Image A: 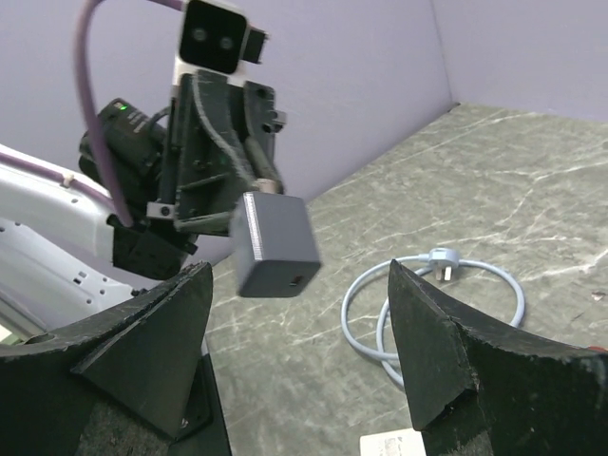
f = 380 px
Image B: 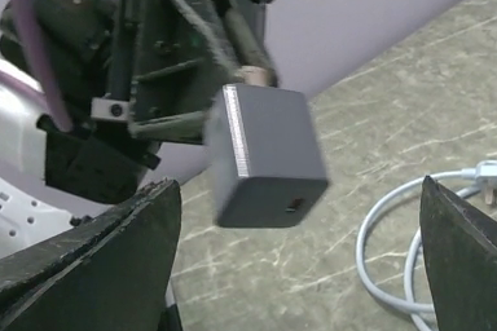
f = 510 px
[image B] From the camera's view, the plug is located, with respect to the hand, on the right.
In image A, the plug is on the right.
